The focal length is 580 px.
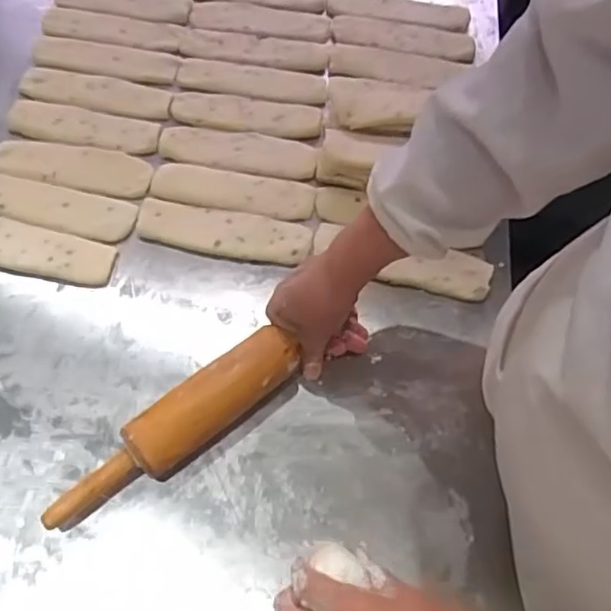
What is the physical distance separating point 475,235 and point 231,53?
488mm

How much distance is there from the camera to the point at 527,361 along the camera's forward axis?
39.8cm

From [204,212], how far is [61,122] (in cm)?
22.3

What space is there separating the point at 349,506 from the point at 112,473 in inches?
8.30

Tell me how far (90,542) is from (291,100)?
553 mm

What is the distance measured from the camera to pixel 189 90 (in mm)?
730

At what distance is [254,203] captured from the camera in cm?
66.1

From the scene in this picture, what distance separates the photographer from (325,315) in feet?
1.686

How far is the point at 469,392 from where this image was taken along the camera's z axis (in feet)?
1.924

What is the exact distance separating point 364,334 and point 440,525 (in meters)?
0.183

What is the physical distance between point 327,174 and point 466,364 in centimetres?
26.0

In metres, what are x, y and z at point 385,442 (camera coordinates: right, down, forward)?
(0.072, 0.127, 0.559)

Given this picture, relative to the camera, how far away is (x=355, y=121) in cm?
67.0

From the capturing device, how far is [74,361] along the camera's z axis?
563mm

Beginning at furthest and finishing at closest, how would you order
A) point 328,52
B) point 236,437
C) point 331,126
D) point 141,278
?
point 328,52 → point 331,126 → point 141,278 → point 236,437

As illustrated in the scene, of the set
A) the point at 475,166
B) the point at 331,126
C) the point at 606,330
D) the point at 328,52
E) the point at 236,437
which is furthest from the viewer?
the point at 328,52

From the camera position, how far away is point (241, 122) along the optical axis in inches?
28.01

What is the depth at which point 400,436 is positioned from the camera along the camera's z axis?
0.562m

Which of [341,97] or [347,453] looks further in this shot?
[341,97]

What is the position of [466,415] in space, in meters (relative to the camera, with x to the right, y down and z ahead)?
(0.150, 0.104, 0.577)

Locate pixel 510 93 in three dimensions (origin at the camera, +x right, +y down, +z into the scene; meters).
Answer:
(0.123, -0.130, 0.364)

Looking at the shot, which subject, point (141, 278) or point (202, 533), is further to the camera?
point (141, 278)

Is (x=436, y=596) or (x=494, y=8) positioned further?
(x=494, y=8)
